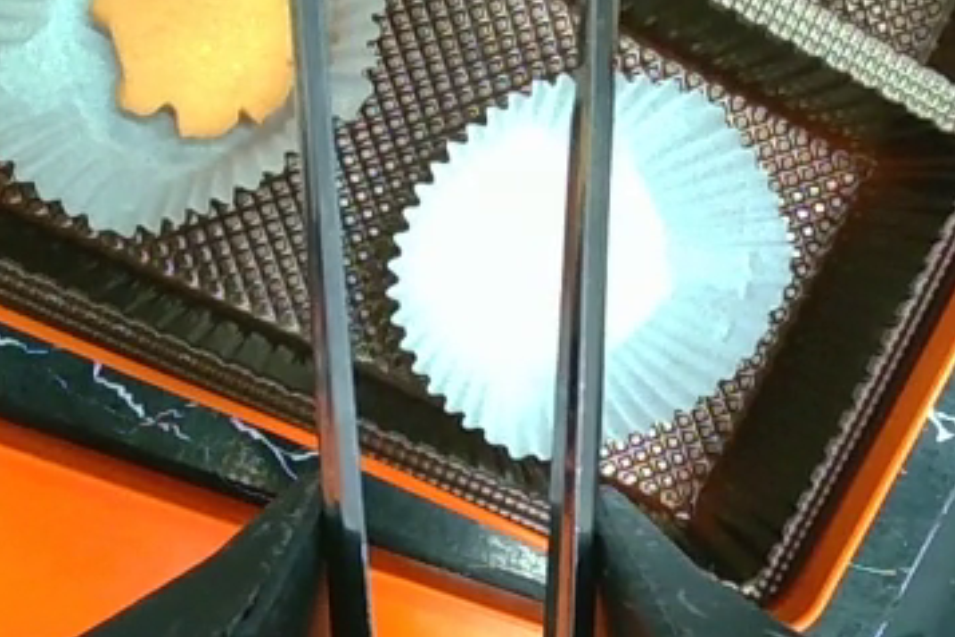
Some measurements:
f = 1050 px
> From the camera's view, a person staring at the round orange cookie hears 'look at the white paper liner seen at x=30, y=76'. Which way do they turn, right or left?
left
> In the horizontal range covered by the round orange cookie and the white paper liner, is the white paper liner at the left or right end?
left
